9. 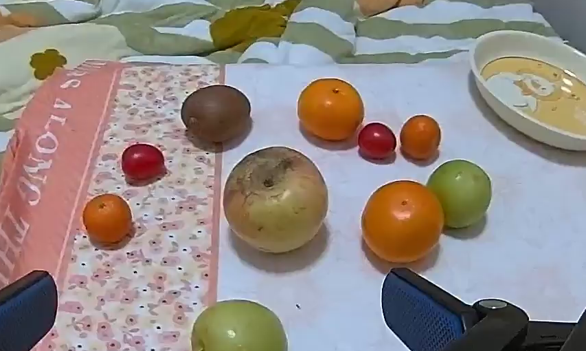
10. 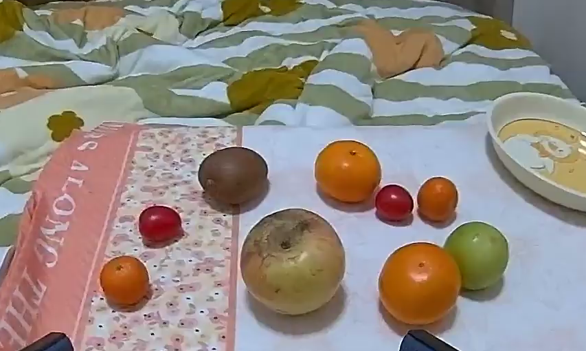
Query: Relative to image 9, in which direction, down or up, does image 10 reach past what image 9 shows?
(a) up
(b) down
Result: (a) up
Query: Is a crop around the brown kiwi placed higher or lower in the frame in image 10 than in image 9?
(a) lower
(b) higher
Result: (a) lower
